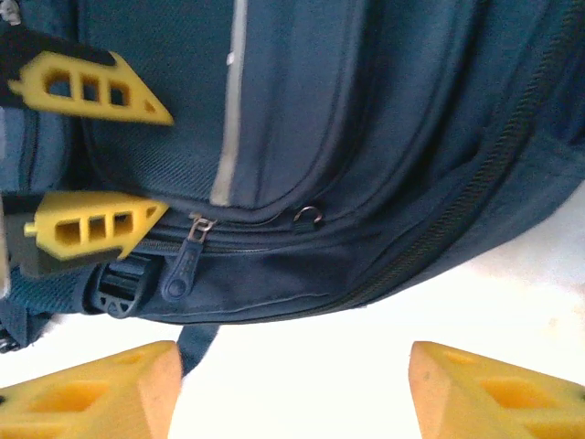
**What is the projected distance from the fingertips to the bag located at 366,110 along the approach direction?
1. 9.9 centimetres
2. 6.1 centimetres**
2. 6.1 centimetres

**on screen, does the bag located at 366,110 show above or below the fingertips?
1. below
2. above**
2. above

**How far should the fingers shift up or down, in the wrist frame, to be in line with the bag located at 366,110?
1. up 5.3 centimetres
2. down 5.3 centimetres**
1. up 5.3 centimetres

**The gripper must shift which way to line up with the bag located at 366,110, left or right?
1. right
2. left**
1. right

